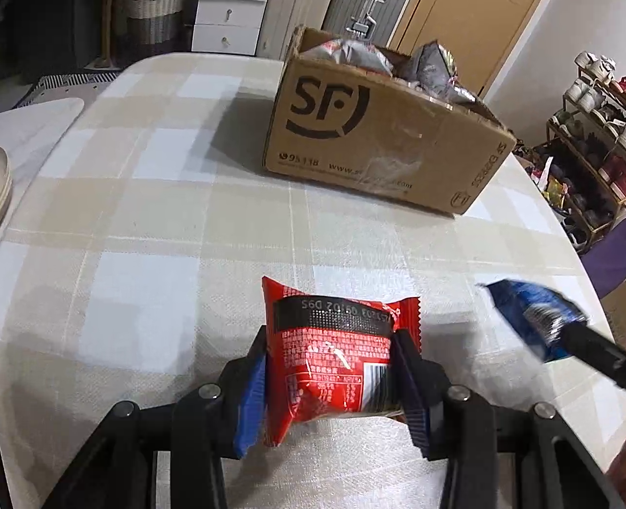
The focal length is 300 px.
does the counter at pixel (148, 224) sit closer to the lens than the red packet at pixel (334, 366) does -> no
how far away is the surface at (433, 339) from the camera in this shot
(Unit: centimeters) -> 20 cm
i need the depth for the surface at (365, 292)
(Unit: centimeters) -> 21 cm
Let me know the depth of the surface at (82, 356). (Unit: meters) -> 0.13 m
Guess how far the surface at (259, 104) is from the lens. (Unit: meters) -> 0.32 m
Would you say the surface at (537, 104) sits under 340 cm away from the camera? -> yes
